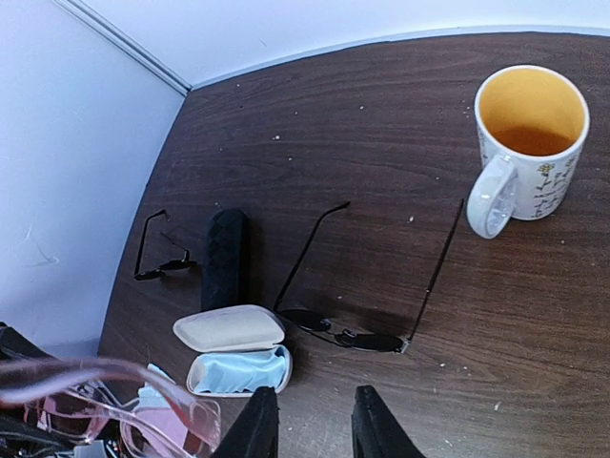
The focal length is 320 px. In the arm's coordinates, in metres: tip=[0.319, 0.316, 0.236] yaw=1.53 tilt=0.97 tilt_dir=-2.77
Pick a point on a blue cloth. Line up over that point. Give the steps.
Blue cloth: at (232, 372)
Spot straight below the gripper: (436, 371)
Offset right in the image ≈ -0.235 m
Offset up in the image ≈ 0.004 m
Image right, in the arm's axes = (cos(yaw), sin(yaw)) = (cos(1.53), sin(1.53)) = (0.041, 0.999)
Image up, in the arm's axes = (-sin(yaw), cos(yaw)) = (-0.999, 0.041)
Move = offset right × image right + offset up × image up = -0.235 × (0.041, 0.999) + 0.004 × (-0.999, 0.041) = (-0.014, -0.235) m
New position = tip + move = (0.319, 0.316) + (-0.014, -0.235) = (0.305, 0.081) m
Length of the move = √((-0.014)² + (-0.235)²) = 0.235 m
Lined up before moving (within 0.02 m)? 0.235 ≥ 0.02, so no
